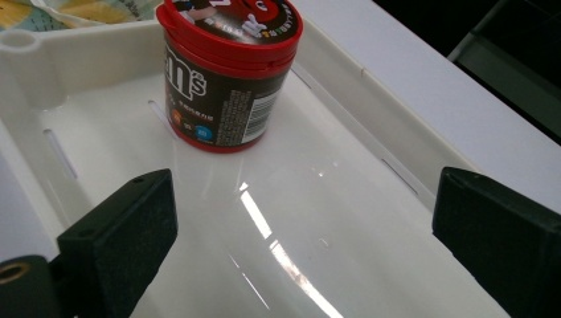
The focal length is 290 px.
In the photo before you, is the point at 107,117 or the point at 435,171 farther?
the point at 435,171

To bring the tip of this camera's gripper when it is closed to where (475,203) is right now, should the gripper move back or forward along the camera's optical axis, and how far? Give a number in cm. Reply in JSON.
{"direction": "back", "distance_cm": 3.8}

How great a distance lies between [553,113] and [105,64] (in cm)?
174.0

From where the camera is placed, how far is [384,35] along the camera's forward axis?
1.167ft

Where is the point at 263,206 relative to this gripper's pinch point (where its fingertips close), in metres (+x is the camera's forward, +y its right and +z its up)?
(0.051, -0.018, -0.020)

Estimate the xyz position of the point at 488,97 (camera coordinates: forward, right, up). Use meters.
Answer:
(0.349, 0.255, 0.075)

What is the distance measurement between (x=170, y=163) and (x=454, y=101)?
0.994 feet

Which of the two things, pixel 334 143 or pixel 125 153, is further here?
pixel 334 143

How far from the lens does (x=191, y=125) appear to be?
0.155 metres

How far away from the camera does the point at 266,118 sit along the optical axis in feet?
0.545

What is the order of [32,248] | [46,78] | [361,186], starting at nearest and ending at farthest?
1. [32,248]
2. [46,78]
3. [361,186]

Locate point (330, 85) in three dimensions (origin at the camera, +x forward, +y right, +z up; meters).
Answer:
(0.237, 0.041, 0.060)

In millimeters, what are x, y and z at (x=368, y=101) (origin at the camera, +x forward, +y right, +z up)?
(218, 67, 43)

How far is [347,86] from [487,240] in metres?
0.172

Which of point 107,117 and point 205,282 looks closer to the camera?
point 205,282

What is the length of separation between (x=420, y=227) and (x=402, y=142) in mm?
61

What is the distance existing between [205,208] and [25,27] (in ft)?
0.475

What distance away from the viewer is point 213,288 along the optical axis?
0.429 ft

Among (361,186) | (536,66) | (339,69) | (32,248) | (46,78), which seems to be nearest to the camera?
(32,248)

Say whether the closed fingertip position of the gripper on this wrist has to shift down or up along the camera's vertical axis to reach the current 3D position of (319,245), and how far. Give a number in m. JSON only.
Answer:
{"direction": "down", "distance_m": 0.042}

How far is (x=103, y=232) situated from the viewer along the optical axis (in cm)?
5.8

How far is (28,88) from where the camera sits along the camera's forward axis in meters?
0.142

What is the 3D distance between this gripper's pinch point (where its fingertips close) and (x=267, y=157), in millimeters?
74

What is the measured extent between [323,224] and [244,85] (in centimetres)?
9.1

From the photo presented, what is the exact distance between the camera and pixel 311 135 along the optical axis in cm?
20.8

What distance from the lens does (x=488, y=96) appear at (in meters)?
0.351

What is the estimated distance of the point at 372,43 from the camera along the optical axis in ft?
1.091
